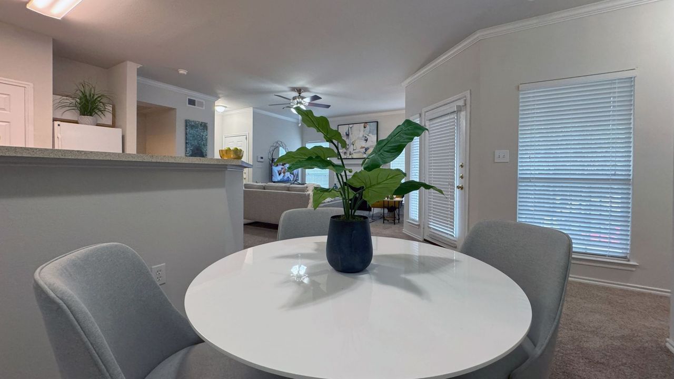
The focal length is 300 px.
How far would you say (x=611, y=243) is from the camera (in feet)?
8.60

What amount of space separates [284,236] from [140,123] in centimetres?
630

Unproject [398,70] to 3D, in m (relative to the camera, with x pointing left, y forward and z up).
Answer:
(-0.92, 4.41, 1.77)

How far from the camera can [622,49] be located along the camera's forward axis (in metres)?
2.53

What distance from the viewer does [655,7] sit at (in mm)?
2428

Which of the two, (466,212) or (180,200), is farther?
(466,212)

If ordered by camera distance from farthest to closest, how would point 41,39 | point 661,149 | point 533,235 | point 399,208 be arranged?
point 399,208, point 41,39, point 661,149, point 533,235

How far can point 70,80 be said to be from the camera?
4172 millimetres

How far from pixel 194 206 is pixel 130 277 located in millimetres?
992

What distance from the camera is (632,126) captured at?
2525 millimetres

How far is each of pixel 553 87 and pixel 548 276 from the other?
2595mm

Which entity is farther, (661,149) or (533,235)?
(661,149)

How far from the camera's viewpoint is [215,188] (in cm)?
185

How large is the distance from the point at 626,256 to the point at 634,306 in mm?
543

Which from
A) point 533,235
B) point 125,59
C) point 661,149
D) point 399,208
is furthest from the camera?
point 399,208

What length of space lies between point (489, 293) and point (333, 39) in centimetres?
339

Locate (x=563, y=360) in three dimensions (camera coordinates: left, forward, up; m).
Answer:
(-1.20, 1.56, -0.90)

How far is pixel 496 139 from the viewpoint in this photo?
3020 mm

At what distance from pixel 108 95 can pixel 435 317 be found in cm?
556

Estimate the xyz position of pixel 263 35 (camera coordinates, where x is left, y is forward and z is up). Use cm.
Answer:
(84, 336, 175)

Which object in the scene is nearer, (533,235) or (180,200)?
(533,235)

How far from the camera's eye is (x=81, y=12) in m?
2.96

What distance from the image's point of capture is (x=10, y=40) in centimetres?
320
